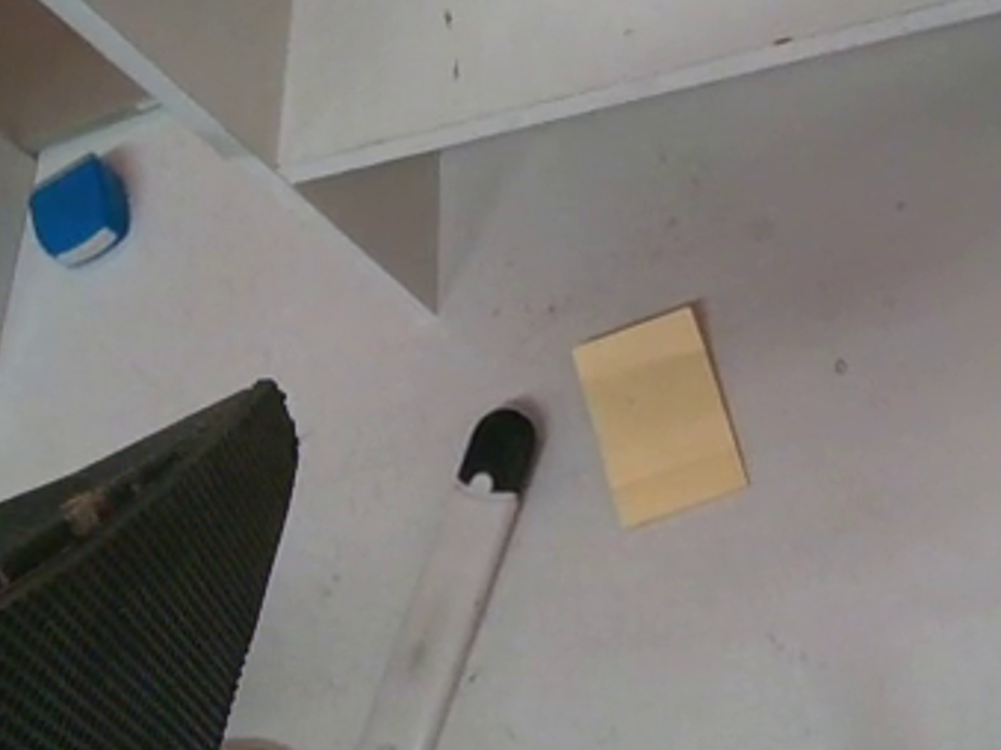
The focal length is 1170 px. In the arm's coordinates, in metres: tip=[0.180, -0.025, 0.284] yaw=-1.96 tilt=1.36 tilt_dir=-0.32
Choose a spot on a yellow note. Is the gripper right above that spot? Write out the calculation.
Yellow note: at (662, 429)
Where the gripper would land: (913, 711)
Error right in the picture: about -0.087 m
Error up in the picture: about 0.106 m
Picture right, in the arm's axes = (cos(yaw), sin(yaw)) = (cos(-1.96), sin(-1.96)) = (-0.379, -0.925)
Picture up, in the arm's axes = (-sin(yaw), cos(yaw)) = (0.925, -0.379)
Move = error right * picture right + error up * picture up = -0.087 * (-0.379, -0.925) + 0.106 * (0.925, -0.379) = (0.131, 0.040) m
Goal = tip + move = (0.180, -0.025) + (0.131, 0.040) = (0.311, 0.015) m
Length of the move = sqrt(0.131^2 + 0.040^2) = 0.137 m
Lined up (within 0.02 m)? 0.137 >= 0.02, so no
